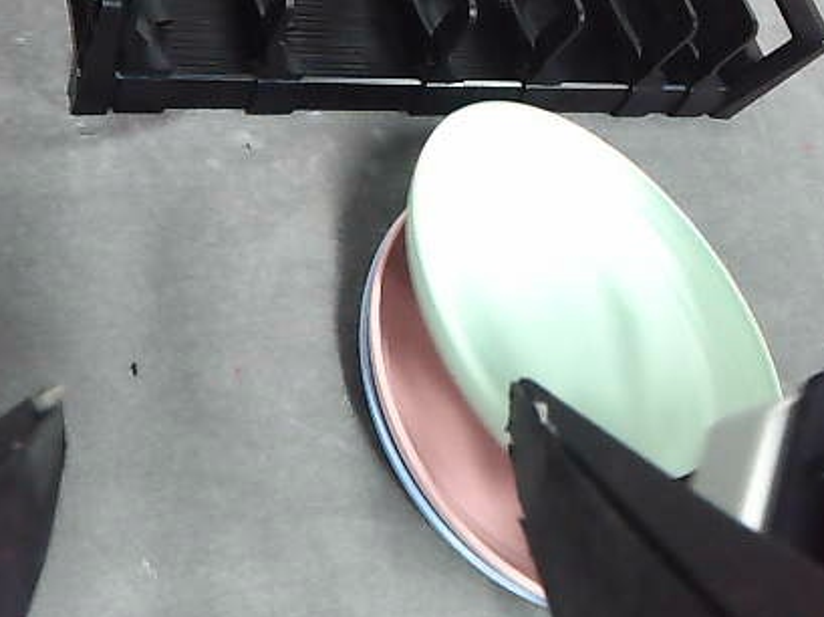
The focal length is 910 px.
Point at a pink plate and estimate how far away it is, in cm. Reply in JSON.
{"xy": [426, 404], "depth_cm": 39.0}
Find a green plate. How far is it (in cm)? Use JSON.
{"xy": [567, 275], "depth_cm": 40.9}
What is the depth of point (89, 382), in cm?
35.5
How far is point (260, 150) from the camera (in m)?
0.43
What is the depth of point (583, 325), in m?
0.40
